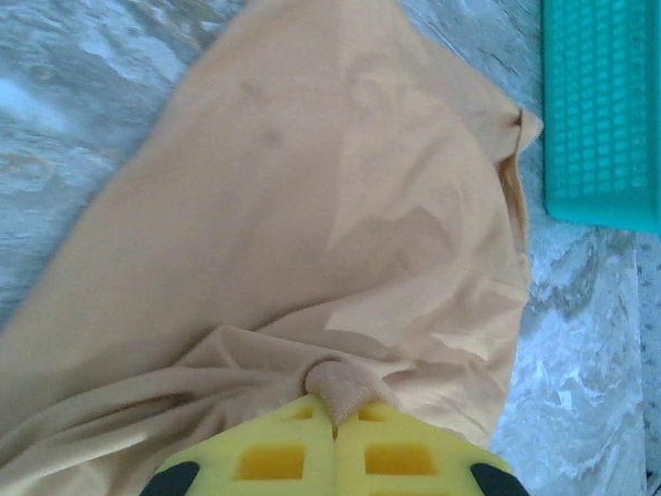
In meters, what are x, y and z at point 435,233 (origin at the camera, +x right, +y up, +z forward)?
(0.068, 0.010, 0.284)

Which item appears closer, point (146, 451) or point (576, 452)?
point (146, 451)

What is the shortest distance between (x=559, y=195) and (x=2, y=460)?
431 mm

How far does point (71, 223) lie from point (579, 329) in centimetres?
48.5

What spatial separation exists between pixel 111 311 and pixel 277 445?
127 mm

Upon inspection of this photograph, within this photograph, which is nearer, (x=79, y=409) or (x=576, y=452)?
(x=79, y=409)

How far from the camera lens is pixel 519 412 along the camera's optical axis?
15.24 inches

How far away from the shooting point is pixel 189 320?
18.8cm

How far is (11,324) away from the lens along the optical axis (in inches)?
6.12

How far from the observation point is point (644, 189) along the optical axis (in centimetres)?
33.3

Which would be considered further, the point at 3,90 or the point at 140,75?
the point at 140,75

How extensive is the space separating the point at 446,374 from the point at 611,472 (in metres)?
0.39

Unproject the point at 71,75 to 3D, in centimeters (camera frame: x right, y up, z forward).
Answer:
(-10.6, 7.0, 17.6)

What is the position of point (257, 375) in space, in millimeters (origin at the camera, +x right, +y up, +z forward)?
(-32, -56, 188)

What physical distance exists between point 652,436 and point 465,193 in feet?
1.97

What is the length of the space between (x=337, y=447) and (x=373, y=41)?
0.25 metres

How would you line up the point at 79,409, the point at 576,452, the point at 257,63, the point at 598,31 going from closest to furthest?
the point at 79,409, the point at 257,63, the point at 598,31, the point at 576,452

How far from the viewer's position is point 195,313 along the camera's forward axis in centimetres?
18.9

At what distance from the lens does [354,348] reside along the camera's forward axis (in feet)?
0.78

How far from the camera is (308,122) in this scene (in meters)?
0.23

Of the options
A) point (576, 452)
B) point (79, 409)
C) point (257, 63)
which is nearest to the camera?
point (79, 409)

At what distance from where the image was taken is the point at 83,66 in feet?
0.59

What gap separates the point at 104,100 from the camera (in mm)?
184
